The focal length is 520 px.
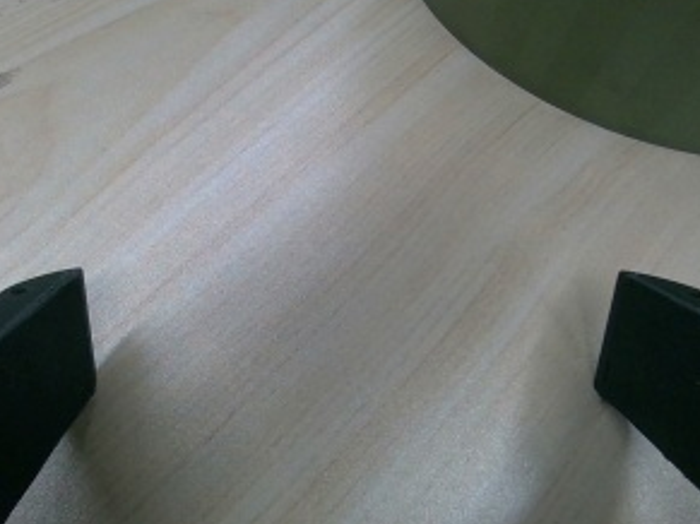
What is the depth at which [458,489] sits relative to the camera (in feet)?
0.298

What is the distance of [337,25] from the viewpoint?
137mm

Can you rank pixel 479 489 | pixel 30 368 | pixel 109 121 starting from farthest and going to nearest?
pixel 109 121
pixel 479 489
pixel 30 368

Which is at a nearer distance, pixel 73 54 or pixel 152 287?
pixel 152 287

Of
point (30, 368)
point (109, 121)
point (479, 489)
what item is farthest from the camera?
point (109, 121)

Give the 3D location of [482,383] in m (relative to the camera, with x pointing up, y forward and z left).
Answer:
(-0.022, 0.099, -0.024)

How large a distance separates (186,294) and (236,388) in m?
0.021

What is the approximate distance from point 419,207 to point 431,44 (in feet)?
0.166

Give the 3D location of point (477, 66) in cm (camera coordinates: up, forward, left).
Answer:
(5.0, 13.5, -3.2)

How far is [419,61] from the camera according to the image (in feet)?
0.439

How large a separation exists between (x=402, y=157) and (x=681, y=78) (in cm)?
5.7

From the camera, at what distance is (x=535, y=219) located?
116mm

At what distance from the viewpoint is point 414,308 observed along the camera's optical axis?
0.104 meters

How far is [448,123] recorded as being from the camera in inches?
4.95

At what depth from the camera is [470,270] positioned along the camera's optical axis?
0.359 feet

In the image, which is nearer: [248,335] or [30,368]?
[30,368]

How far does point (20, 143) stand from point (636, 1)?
0.432 ft

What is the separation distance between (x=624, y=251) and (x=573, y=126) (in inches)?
1.31

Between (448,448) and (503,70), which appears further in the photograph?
(503,70)

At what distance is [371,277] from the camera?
0.106 m

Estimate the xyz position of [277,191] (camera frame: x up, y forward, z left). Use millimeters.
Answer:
(16, 113, 16)

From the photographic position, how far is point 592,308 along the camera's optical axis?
108mm
